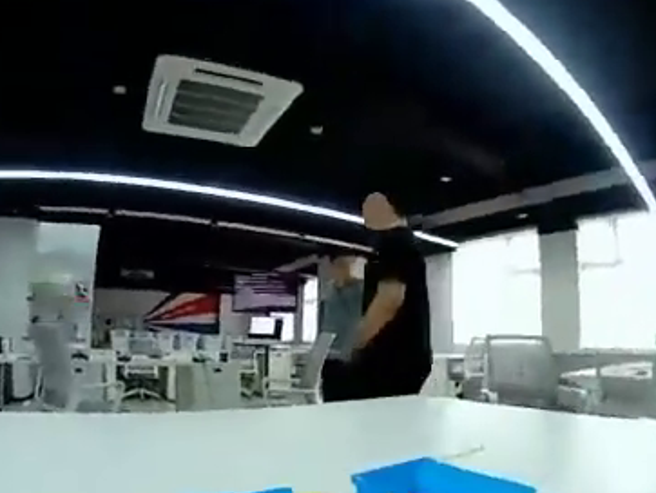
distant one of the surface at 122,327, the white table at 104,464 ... surface at 122,327
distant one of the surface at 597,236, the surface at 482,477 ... surface at 597,236
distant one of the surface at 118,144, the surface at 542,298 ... surface at 542,298
